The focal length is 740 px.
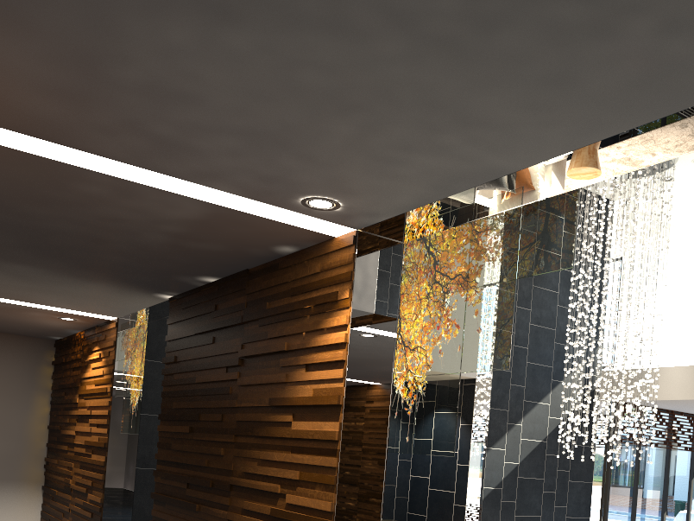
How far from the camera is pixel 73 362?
29.4ft

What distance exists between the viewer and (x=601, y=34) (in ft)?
7.22

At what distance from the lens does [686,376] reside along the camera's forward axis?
10661mm

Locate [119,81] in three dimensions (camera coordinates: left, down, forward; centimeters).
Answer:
(76, -57, 273)

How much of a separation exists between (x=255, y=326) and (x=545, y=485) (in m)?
7.28

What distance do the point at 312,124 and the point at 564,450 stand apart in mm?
8535

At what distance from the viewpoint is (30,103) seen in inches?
117

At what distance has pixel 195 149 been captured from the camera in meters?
3.24

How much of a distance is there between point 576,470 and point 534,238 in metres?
7.47

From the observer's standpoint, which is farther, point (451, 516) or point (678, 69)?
point (451, 516)

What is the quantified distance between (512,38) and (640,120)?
655mm

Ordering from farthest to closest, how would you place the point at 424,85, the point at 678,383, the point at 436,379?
1. the point at 678,383
2. the point at 436,379
3. the point at 424,85

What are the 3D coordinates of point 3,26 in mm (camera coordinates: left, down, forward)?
(1014, -663, 2466)

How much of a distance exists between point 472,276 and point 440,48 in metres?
2.89

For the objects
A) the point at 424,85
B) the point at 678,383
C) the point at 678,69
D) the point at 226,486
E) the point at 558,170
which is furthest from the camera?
the point at 678,383

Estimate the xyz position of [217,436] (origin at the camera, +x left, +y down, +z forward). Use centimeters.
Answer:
(91, 120, 506)

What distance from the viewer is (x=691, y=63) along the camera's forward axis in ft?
7.50

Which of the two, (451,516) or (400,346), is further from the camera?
(451,516)

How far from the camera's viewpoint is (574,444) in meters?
11.0

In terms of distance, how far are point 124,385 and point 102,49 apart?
554 centimetres

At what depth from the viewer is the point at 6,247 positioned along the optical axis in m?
5.15

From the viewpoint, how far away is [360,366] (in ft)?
12.9

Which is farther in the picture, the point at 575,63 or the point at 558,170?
the point at 558,170
